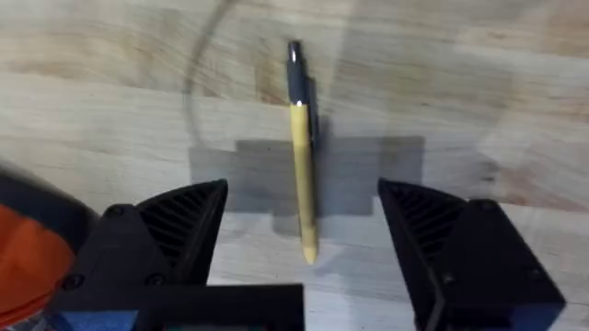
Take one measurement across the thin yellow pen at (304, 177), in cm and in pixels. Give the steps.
Physical span ≈ 14.4 cm
Opposite edges: (295, 41), (310, 263)
Apparent span = √((310 − 295)² + (263 − 41)²) = 223 px
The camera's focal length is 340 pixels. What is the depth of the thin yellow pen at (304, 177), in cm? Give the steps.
Depth = focal length × physical span ÷ apparent span = 340 × 14.4 ÷ 223 = 22.0 cm
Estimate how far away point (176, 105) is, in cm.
20.4
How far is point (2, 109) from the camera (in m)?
0.213
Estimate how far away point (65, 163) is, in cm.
22.4
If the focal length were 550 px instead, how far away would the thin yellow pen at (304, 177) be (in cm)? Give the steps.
Depth = focal length × physical span ÷ apparent span = 550 × 14.4 ÷ 223 = 35.5 cm
